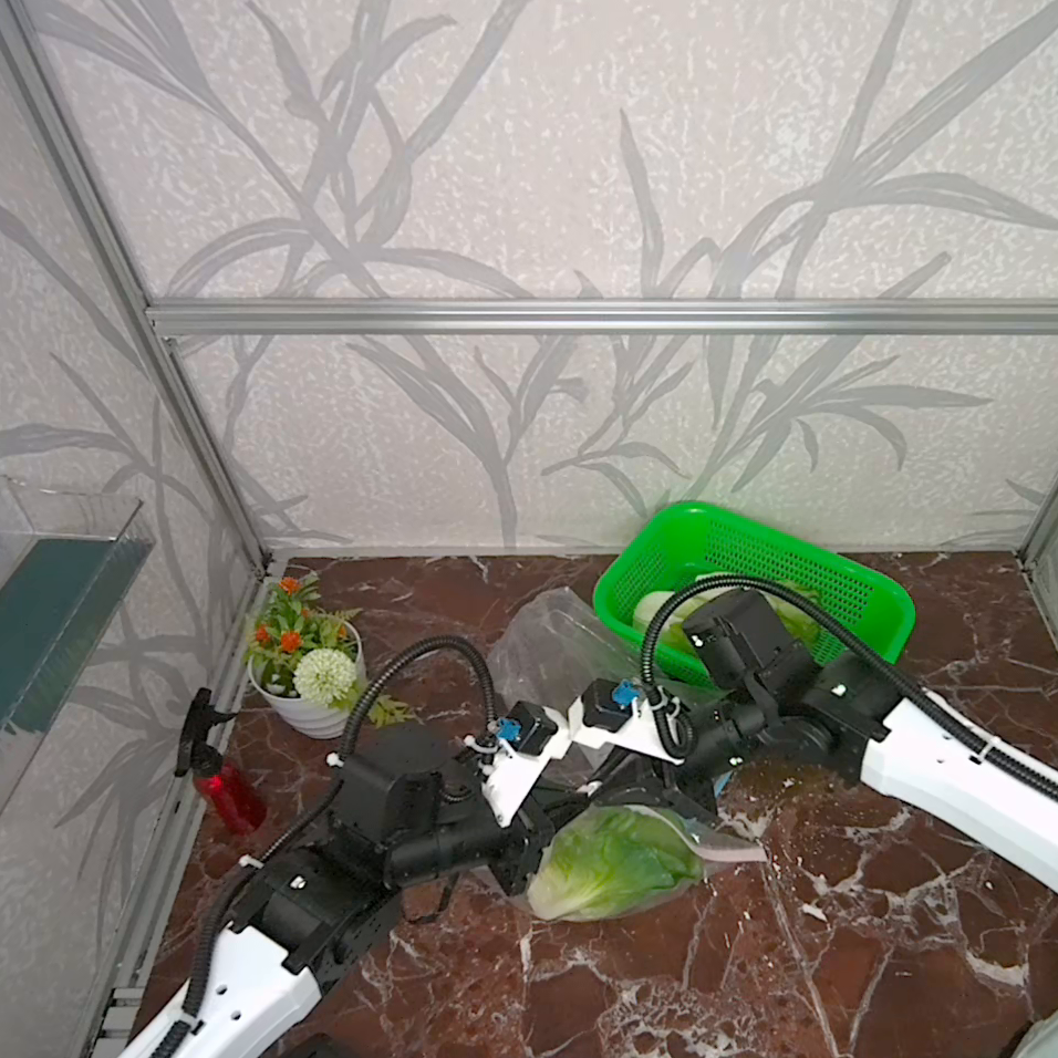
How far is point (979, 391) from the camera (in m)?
1.07
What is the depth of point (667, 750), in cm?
61.8
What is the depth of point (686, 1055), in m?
0.80
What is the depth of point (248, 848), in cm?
93.3
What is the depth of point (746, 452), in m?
1.14
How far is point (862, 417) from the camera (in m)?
1.10
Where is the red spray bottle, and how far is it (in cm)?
(239, 807), 91.6 cm
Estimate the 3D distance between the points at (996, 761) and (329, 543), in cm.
103.7
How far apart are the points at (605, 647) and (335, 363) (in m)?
0.50
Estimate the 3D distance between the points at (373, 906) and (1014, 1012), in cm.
66.8
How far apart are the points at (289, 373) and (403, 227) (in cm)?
25.1
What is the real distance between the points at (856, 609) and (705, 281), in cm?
46.9
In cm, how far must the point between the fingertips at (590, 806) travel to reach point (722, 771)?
13.1
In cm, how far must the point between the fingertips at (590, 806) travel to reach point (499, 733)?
15.1
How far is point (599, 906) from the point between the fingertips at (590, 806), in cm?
15.2
